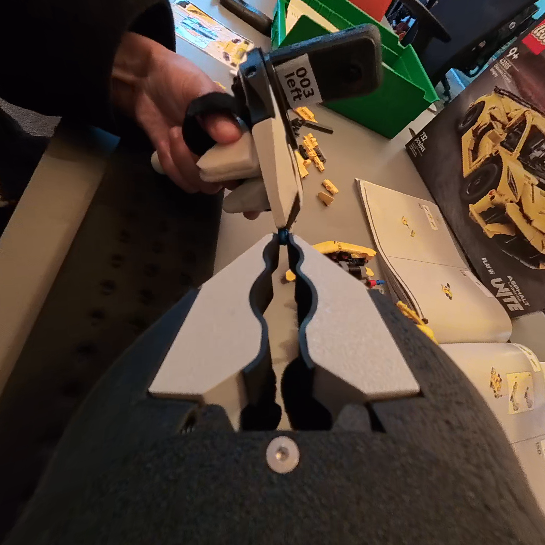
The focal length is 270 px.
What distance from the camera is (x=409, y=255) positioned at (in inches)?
15.10

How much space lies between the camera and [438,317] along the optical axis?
12.31 inches

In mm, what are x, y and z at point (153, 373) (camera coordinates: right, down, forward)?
(-29, 25, 71)

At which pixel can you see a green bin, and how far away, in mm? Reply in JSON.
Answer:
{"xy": [396, 100], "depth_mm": 469}

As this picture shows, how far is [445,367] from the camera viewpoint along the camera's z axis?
67mm

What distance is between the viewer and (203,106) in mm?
167

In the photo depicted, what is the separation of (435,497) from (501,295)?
19.61 inches

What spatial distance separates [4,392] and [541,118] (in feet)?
2.079

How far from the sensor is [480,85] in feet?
1.420

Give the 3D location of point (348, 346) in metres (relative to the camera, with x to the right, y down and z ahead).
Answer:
(0.021, 0.020, 0.075)

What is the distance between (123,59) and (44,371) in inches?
9.01

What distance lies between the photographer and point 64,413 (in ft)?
0.509

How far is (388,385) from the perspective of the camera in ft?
0.210

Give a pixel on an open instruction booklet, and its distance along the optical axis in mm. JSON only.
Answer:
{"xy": [420, 257], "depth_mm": 395}

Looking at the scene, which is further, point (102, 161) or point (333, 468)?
point (102, 161)

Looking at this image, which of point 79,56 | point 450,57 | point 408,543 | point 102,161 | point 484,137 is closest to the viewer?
point 408,543

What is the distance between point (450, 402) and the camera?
0.060 metres

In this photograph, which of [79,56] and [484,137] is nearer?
[79,56]

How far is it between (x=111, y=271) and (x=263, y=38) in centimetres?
55.7
